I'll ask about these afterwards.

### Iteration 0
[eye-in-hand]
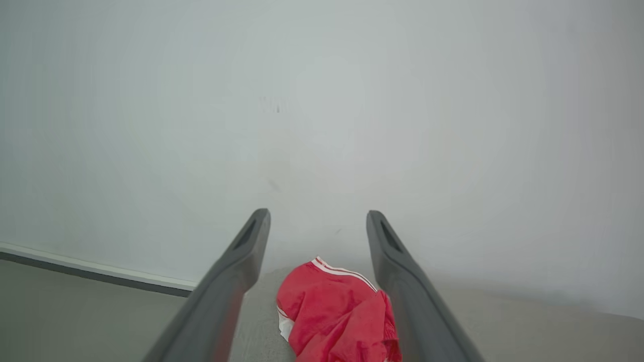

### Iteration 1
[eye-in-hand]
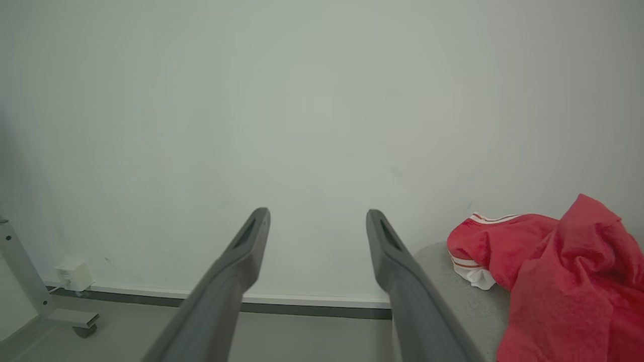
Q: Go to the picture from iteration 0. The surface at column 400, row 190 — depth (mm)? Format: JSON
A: {"result_mm": 483}
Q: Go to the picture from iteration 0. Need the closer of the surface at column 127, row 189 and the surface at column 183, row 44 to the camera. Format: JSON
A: {"result": "surface at column 183, row 44"}
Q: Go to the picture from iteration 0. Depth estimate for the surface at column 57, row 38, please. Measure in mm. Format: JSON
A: {"result_mm": 411}
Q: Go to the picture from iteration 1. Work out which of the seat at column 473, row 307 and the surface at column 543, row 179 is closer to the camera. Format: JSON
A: {"result": "seat at column 473, row 307"}
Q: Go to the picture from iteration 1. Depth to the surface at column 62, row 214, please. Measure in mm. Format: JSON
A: {"result_mm": 737}
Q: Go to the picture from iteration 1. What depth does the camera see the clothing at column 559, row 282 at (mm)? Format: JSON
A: {"result_mm": 212}
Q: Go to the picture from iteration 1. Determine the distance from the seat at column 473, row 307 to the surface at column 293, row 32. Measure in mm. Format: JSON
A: {"result_mm": 550}
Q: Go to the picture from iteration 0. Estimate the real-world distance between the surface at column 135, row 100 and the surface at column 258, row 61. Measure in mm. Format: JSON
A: {"result_mm": 255}
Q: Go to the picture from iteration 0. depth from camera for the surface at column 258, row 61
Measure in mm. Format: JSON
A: {"result_mm": 400}
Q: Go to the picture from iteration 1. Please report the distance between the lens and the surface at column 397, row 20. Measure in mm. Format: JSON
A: {"result_mm": 441}
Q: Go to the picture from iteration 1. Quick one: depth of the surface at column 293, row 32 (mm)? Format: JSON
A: {"result_mm": 472}
